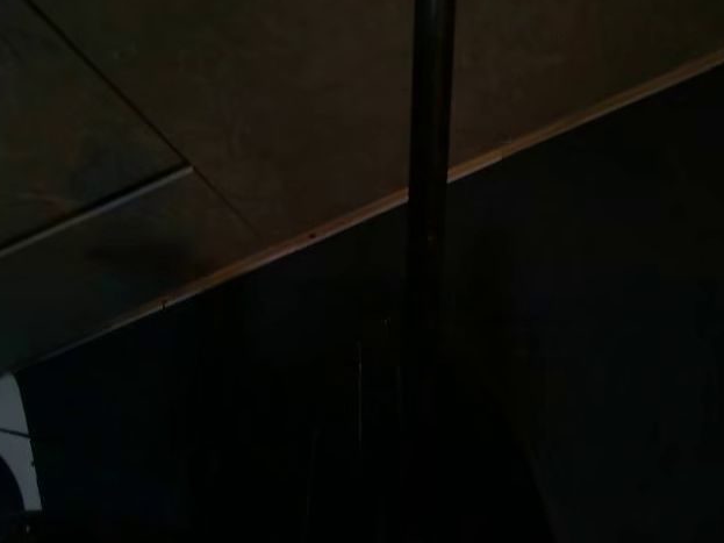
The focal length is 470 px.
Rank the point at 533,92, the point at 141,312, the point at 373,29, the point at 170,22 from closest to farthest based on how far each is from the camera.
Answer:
the point at 170,22
the point at 373,29
the point at 533,92
the point at 141,312

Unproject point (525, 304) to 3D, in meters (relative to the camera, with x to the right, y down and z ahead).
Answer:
(0.222, 0.044, 0.636)

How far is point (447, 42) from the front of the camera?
0.060 metres

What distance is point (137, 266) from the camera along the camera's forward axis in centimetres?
53.7

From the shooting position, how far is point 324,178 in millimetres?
521

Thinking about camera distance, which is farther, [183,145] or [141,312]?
[141,312]

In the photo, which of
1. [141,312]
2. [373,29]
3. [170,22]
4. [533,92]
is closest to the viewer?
[170,22]

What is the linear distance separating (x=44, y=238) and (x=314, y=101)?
272 mm

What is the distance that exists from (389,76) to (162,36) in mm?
190

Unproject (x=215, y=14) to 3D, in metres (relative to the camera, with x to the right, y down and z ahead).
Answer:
(-0.090, -0.158, 0.282)

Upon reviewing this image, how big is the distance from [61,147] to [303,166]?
0.218 m

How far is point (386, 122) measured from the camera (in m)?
0.464

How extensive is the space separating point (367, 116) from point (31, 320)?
47.0cm

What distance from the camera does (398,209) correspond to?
698mm

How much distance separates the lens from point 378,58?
375 mm

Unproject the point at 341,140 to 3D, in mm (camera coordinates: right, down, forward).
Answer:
(-22, -131, 462)

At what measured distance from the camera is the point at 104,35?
0.872 feet

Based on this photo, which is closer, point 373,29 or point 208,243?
point 373,29

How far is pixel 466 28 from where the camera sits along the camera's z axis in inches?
15.42

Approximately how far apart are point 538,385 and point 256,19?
53.1cm

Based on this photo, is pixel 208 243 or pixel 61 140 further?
pixel 208 243

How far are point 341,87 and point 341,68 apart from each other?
2.3 centimetres

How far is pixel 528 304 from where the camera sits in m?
0.636
